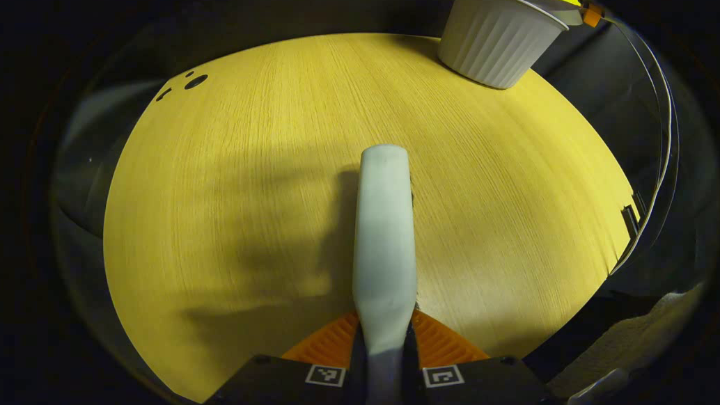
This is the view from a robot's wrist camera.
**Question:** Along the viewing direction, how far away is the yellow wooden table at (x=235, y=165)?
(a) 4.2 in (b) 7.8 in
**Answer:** b

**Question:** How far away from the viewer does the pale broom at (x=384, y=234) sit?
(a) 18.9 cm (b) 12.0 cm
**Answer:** b

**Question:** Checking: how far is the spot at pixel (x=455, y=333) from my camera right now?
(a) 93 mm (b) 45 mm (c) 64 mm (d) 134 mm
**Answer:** a

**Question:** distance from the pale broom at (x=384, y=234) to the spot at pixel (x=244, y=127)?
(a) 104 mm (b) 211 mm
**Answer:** b

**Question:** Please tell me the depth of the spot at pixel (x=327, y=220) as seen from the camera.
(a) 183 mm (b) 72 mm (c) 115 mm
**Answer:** a

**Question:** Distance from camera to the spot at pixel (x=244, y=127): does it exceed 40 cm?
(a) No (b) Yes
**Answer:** a

